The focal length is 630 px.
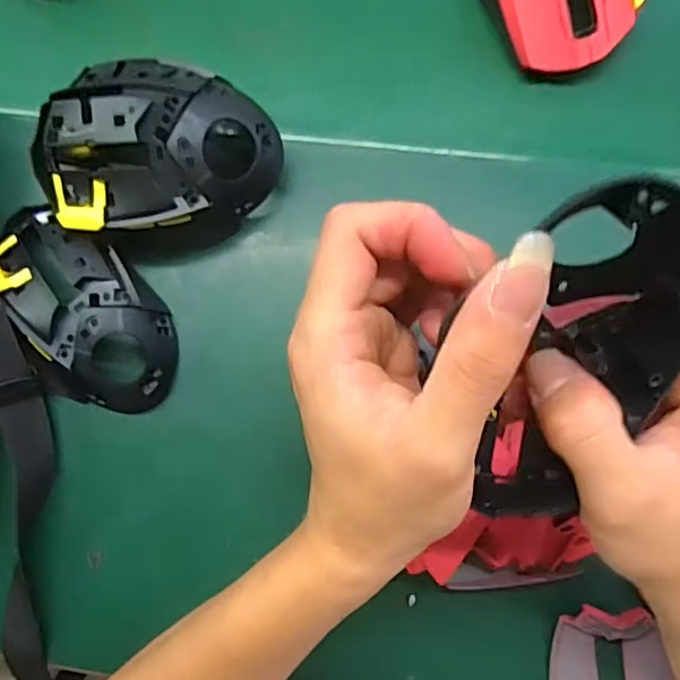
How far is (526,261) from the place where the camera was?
169 mm

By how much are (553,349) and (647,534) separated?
0.07 m

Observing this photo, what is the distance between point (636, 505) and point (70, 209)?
0.28 metres

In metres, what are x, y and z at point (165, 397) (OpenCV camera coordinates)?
(-0.095, 0.033, 0.334)

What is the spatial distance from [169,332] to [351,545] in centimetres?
17.5

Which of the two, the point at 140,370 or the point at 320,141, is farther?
the point at 320,141

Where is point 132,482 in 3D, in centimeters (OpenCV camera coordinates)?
(-11.2, 7.7, 32.3)

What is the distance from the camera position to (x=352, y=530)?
0.21m

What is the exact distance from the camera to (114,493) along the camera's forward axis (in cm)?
32.2

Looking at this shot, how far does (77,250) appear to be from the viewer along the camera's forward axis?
320 millimetres

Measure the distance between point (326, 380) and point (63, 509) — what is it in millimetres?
204

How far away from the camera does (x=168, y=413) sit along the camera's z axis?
0.33 meters

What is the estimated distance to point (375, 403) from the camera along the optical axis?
0.20 m

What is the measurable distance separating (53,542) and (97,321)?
0.401ft

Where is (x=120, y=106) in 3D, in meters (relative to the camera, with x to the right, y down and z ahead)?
(-0.101, -0.102, 0.300)

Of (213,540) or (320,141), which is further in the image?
(320,141)

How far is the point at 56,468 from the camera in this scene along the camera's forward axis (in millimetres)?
324

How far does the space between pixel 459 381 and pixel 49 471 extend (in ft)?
0.81

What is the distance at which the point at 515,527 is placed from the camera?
0.29 m

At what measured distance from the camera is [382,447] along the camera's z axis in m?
0.19
